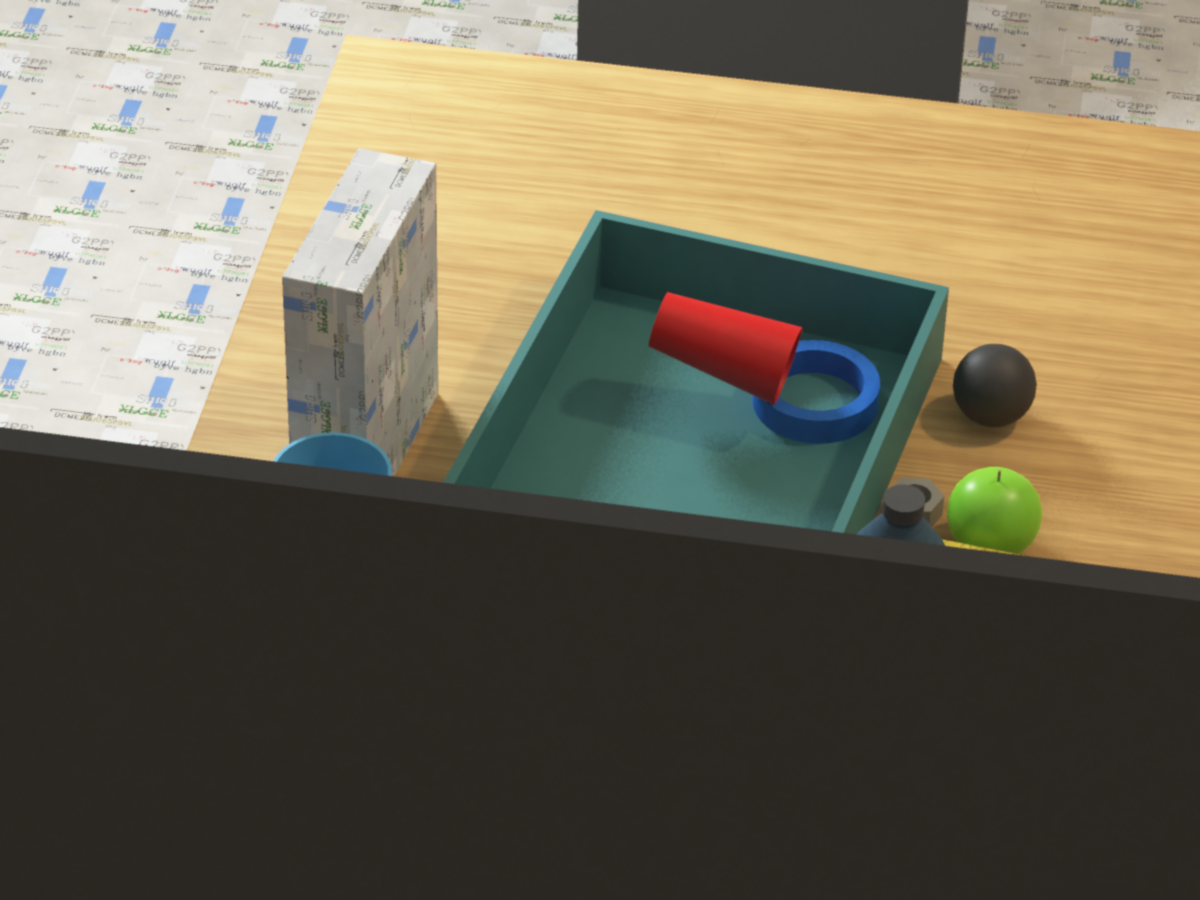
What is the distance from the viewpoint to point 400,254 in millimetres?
2880

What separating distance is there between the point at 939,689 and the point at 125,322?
2.34m

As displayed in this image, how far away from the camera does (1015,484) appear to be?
2.90 meters

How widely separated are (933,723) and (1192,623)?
0.584ft

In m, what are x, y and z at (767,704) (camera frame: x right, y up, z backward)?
(0.101, -0.154, -2.306)

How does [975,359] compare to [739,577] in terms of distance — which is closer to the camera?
[739,577]

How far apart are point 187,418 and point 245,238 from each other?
33.9 cm

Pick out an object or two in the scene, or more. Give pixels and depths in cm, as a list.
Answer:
- box (366,307): 281.9 cm
- ball (994,385): 301.1 cm

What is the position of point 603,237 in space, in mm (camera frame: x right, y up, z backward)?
(3, 175, -3145)

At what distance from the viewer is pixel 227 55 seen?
4880 mm

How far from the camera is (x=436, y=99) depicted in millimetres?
3382

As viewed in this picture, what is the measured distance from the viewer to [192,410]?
4.35 meters

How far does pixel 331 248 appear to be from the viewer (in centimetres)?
284.2

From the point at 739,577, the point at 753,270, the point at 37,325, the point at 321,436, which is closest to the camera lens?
the point at 739,577

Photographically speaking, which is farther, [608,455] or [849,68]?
[849,68]

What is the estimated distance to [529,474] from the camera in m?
3.00

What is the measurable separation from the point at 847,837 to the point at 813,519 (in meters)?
0.62

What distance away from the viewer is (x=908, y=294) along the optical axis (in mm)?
3079
